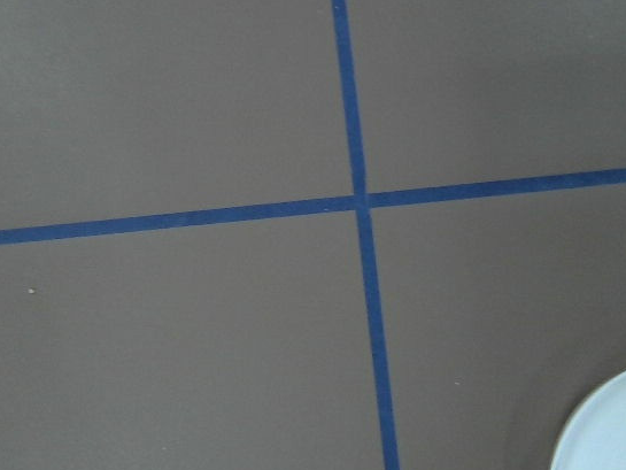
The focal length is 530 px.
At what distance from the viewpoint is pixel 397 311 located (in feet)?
1.176

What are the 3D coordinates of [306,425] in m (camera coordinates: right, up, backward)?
(-0.005, -0.129, -0.362)

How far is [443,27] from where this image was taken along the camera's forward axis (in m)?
0.364

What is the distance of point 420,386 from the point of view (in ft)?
1.163

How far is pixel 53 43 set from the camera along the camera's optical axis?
0.398 metres

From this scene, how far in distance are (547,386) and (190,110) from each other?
30.6cm

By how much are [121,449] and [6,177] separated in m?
0.217

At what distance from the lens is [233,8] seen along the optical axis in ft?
1.254

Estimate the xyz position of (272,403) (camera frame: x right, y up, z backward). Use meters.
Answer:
(-0.027, -0.115, -0.365)

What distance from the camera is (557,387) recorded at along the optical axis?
1.132 ft

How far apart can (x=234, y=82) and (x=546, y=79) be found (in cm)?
21.2

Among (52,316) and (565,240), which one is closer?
(565,240)

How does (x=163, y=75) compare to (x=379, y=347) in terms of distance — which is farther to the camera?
(x=163, y=75)

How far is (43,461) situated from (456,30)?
42.1 cm

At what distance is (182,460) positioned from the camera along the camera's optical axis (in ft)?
1.218

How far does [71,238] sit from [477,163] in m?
0.292

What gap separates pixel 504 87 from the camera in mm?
357

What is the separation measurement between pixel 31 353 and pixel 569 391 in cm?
37.2

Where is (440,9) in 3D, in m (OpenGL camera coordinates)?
(0.087, 0.154, -0.365)

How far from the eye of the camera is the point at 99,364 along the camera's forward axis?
1.252ft

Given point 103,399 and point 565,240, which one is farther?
point 103,399
